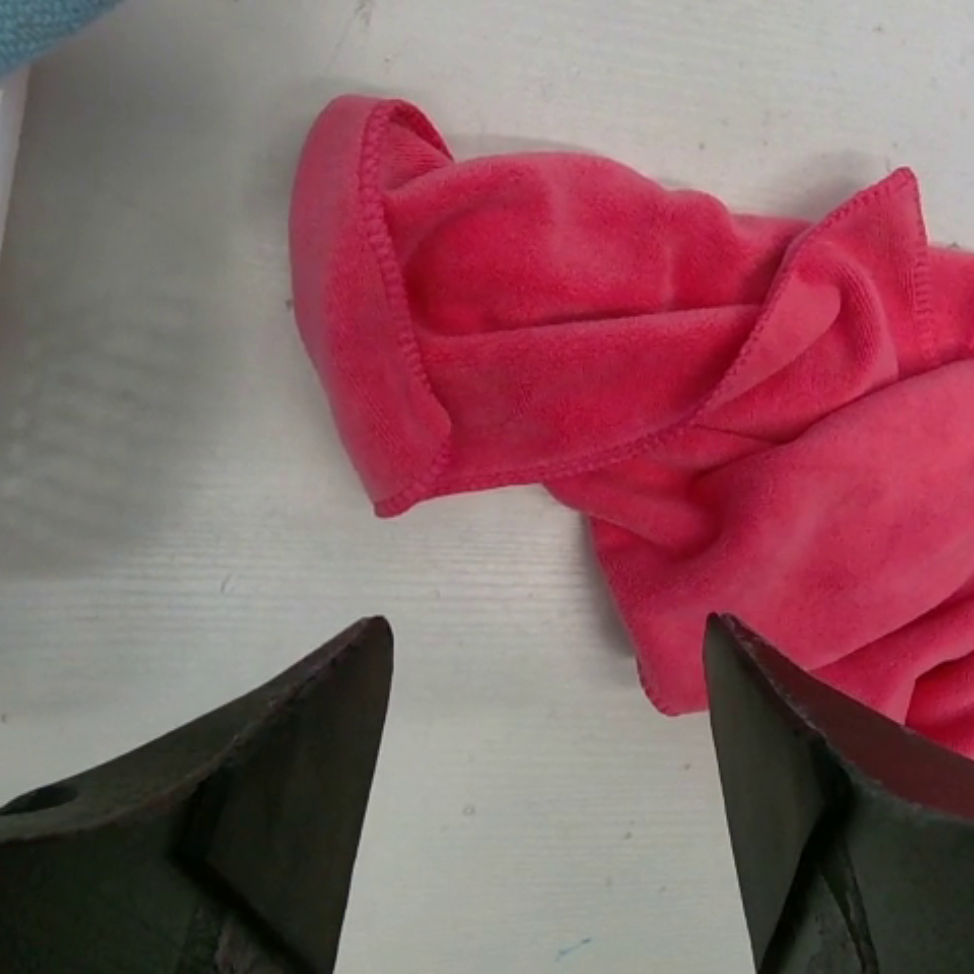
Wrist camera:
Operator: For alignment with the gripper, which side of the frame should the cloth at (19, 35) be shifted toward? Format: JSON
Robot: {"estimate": "right"}
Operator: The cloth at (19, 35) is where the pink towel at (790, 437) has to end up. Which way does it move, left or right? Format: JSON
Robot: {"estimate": "left"}
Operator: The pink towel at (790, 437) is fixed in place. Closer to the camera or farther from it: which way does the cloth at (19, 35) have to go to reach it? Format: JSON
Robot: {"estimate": "farther"}
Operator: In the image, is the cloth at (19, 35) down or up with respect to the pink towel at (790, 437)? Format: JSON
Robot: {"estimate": "up"}
